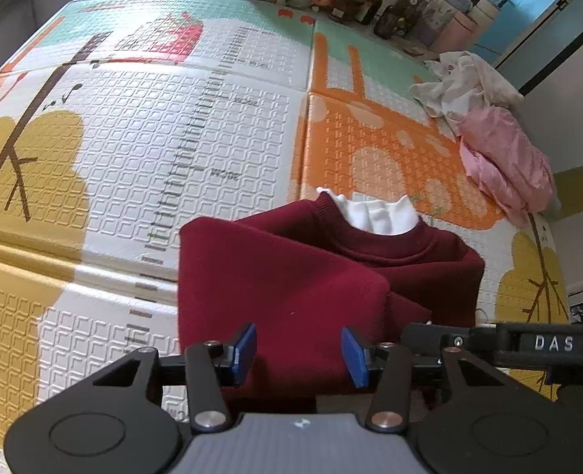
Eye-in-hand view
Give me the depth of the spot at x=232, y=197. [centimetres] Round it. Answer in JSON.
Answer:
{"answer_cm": 27}
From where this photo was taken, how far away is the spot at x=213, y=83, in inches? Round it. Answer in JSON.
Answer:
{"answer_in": 13}
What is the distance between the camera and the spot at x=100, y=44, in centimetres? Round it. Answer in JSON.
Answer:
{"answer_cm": 33}
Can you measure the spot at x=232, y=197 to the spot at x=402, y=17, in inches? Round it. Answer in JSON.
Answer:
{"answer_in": 24}
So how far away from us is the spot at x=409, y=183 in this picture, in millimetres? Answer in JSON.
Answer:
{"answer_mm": 351}
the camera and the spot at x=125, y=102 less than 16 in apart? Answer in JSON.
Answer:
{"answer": true}
